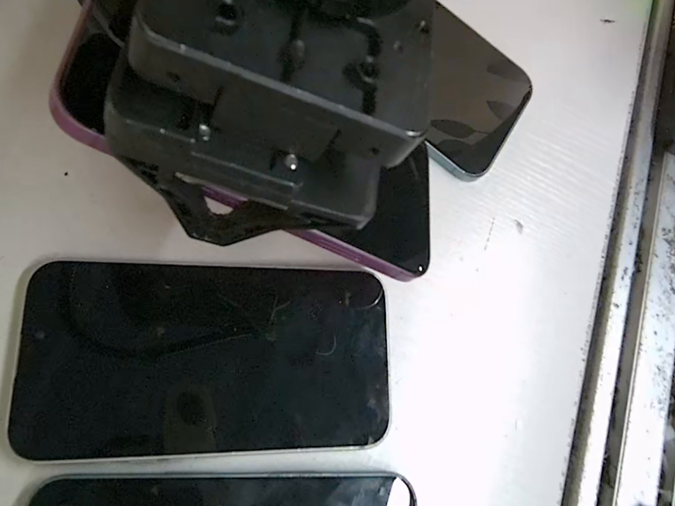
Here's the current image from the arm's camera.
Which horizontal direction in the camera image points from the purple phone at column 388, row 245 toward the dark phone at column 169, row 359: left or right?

Left.

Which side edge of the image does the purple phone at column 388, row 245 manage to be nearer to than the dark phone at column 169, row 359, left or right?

Right.

